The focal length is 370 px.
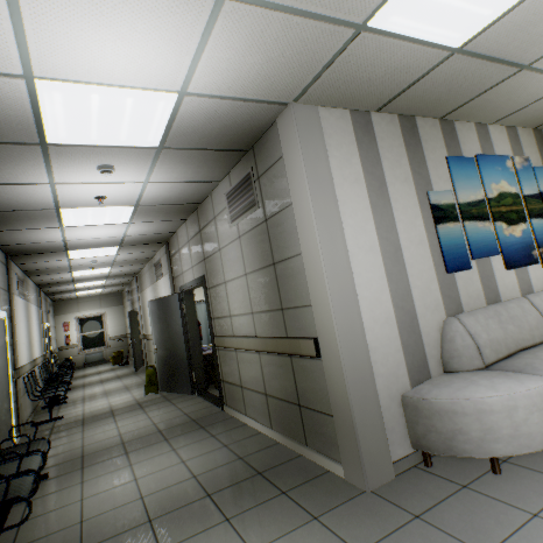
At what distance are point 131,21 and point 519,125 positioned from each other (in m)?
5.05

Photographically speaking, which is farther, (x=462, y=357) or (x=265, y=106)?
(x=462, y=357)

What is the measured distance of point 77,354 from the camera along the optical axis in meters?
18.2

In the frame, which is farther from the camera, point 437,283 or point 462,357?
point 437,283

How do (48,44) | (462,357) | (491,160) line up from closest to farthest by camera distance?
(48,44)
(462,357)
(491,160)

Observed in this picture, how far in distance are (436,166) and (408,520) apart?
3.31m

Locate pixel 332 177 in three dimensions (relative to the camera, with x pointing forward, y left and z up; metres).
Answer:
(3.34, -0.56, 0.87)

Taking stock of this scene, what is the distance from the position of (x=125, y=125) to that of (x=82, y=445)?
4846 mm

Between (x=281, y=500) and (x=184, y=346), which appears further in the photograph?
(x=184, y=346)

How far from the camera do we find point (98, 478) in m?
4.43

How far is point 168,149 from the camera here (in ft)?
12.5

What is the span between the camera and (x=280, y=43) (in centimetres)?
243

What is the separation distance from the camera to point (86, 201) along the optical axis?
16.2ft

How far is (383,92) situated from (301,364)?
2728 mm

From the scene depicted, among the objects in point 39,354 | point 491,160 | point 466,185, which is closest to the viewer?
point 466,185

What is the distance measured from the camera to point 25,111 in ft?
9.03

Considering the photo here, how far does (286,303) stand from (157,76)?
2.36 m

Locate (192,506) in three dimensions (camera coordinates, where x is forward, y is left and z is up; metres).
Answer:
(3.38, 0.66, -1.98)

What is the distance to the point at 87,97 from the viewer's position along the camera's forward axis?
2700mm

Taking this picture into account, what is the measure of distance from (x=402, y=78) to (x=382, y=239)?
1.46m

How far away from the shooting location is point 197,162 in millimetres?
4266

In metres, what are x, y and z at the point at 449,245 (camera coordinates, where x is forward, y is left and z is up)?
(3.89, -1.89, 0.29)

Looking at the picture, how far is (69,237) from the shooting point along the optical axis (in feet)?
21.8
